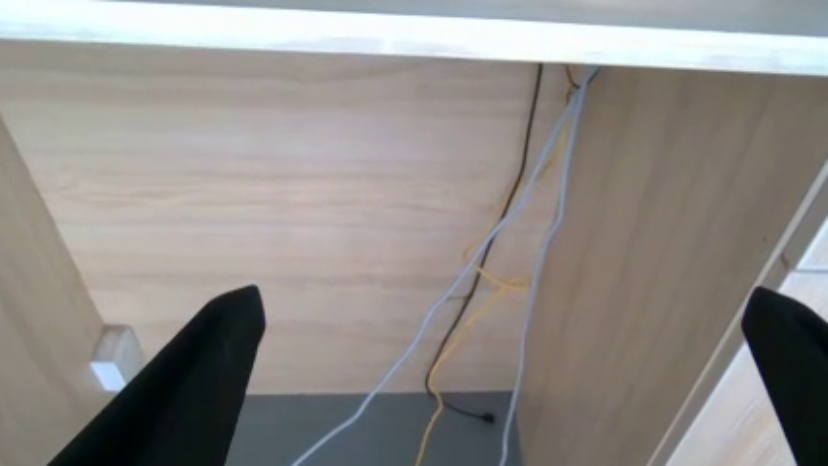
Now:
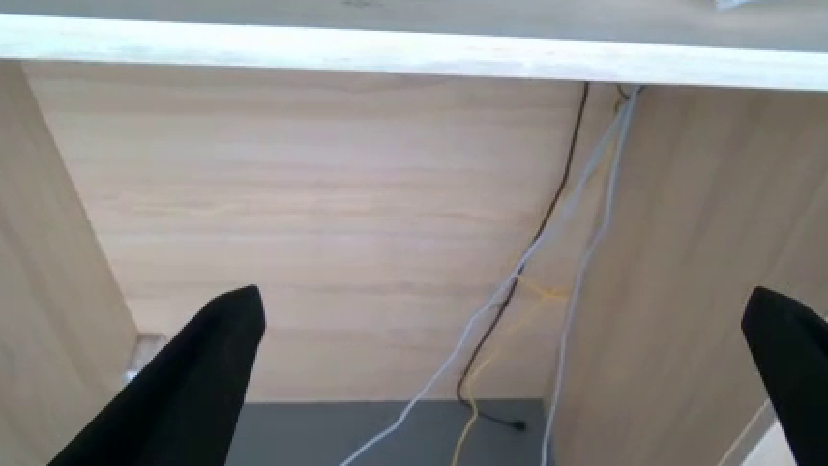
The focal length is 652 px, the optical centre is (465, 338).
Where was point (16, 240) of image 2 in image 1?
out of view
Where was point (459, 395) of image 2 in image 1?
[427, 388]
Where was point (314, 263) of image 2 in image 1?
[275, 254]
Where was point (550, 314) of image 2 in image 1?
[515, 306]
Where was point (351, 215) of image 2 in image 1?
[310, 205]
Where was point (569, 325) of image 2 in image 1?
[534, 317]
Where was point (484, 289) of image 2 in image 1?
[448, 280]
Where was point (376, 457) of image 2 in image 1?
[343, 449]
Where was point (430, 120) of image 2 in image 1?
[384, 110]
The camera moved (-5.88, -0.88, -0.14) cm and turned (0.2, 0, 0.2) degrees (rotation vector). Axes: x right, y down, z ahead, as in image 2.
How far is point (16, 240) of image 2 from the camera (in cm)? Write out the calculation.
Same point in image 1: out of view, so can't triangulate
Estimated depth ≈ 72.8 cm
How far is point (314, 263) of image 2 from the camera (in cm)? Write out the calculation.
Same point in image 1: (275, 254)
Lens distortion: small
With the camera's turn undone = (275, 254) rotated by (-0.2, 0, -0.2) degrees = (275, 257)
Shift in x = 275 - 314 = -39 px
Pixels from centre = 275 - 465 = -190 px
Depth = (focal length * move right - pixels from centre * move ahead) / shift = (652 * (-5.88) - (-190) * (-0.14)) / (-39) = (-3833.76 - 26.6) / (-39) = -3860.36 / (-39) = 99.0 cm
